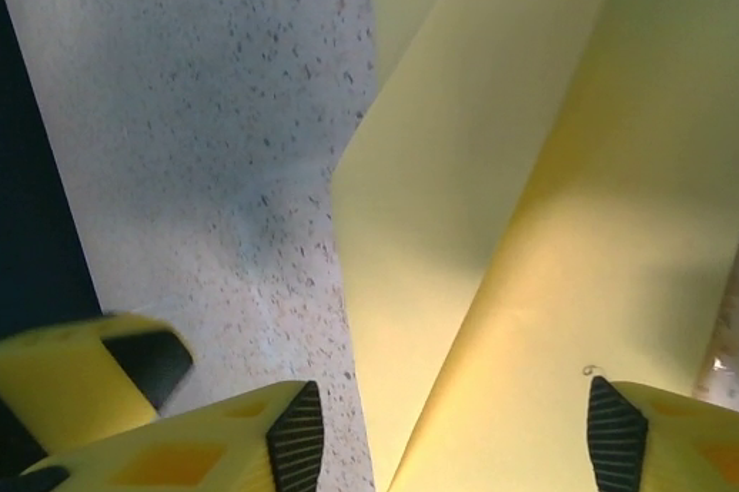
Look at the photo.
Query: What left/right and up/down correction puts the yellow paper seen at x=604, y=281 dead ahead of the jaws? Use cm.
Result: 2.8 cm to the right, 1.1 cm up
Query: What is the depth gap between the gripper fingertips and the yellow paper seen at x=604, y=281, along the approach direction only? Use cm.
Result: 2.1 cm
